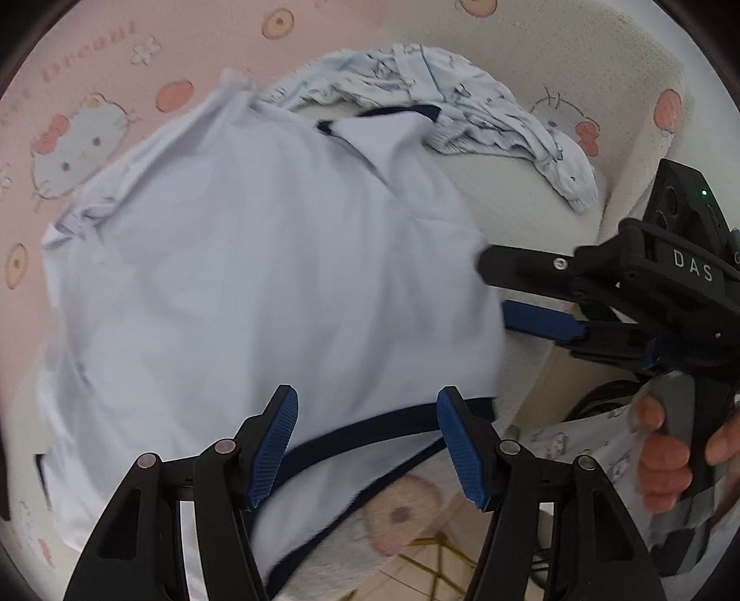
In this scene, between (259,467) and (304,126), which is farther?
(304,126)

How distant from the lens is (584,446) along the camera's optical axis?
238 millimetres

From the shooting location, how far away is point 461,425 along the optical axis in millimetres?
86

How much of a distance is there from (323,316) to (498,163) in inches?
8.37

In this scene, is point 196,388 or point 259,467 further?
point 196,388

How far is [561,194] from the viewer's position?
21.0 cm

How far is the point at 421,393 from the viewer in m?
0.148

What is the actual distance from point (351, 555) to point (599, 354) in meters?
0.196

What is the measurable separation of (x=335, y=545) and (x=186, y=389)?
0.426 ft

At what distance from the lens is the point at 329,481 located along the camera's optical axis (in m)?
0.130

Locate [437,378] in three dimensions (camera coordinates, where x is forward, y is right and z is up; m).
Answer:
(0.151, 0.038, -0.037)

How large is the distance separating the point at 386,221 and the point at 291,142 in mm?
114

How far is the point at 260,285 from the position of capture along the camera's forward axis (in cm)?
16.0

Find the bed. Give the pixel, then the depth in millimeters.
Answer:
[532,217], 204 millimeters

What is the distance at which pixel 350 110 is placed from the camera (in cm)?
23.9

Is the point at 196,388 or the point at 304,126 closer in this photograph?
the point at 196,388

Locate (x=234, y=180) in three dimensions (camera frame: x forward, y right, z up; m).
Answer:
(0.188, -0.105, 0.103)

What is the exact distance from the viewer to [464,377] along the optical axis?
0.149m
